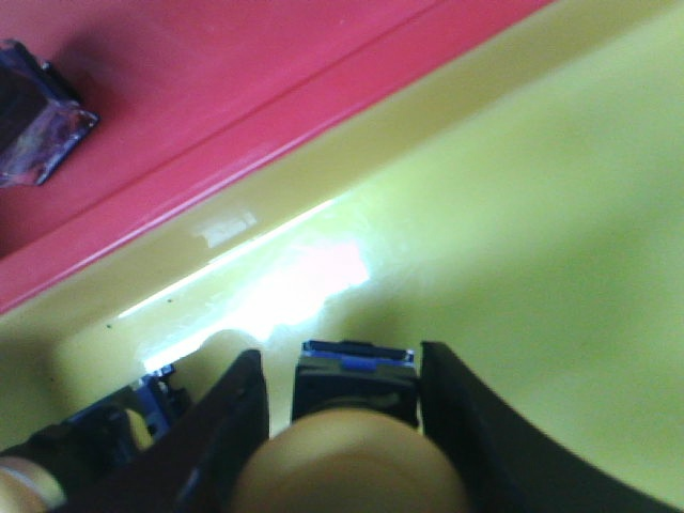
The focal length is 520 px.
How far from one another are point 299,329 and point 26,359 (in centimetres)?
9.3

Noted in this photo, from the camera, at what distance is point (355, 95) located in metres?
0.138

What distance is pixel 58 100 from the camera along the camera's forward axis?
0.159 meters

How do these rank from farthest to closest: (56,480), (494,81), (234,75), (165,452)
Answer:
(234,75) > (494,81) > (56,480) > (165,452)

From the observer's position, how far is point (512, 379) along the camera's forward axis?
0.532 feet

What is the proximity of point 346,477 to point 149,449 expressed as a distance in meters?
0.030

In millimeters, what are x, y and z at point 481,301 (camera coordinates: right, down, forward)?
(44, 18, 164)

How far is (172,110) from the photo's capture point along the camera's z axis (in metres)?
0.178

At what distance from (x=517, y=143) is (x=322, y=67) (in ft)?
0.215

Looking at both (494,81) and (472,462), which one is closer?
(472,462)

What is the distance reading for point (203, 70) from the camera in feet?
0.578

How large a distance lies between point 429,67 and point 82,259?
10.9 centimetres

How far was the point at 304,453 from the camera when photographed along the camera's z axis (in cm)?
8.5

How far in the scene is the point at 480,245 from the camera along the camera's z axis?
6.45 inches

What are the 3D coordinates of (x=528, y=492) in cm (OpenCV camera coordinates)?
(2.3, 2.9, 6.3)

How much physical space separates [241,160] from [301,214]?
3.5 cm

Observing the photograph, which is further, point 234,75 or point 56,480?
point 234,75

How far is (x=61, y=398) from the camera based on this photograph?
18.4cm

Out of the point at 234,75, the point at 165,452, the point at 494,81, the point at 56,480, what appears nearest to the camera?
the point at 165,452

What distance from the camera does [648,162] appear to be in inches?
6.15

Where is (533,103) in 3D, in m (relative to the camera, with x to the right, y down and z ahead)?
(0.059, -0.043, 0.161)

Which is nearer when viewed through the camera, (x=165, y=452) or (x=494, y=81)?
(x=165, y=452)

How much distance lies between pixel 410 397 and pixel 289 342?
6.8 centimetres
